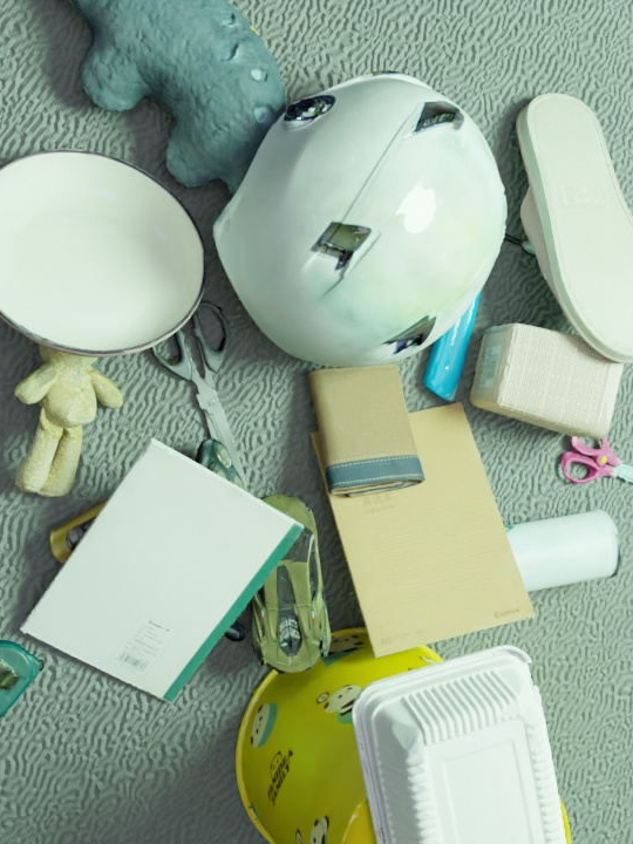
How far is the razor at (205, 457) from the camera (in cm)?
91.2
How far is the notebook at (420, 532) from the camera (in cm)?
96.2
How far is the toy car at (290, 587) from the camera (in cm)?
94.3
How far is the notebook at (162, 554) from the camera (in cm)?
90.3
